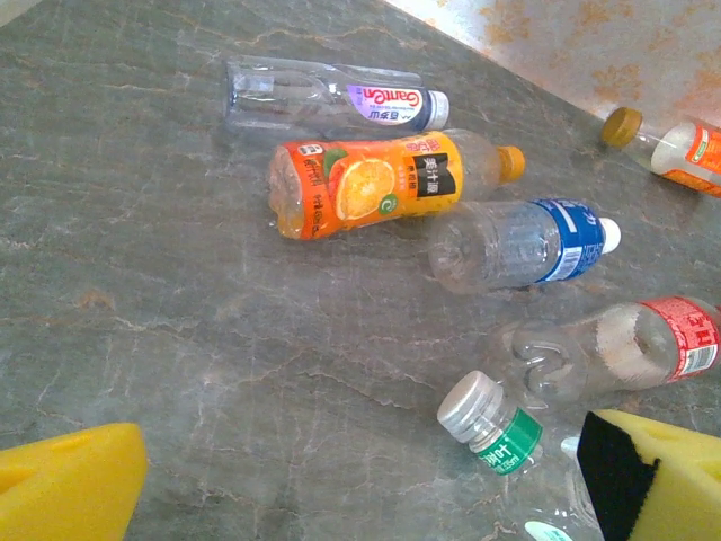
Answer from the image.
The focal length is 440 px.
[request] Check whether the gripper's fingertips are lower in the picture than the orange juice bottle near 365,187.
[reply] Yes.
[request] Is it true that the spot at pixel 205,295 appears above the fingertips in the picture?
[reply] Yes.
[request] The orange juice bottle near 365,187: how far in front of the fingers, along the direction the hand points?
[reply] Around 207 millimetres to go.
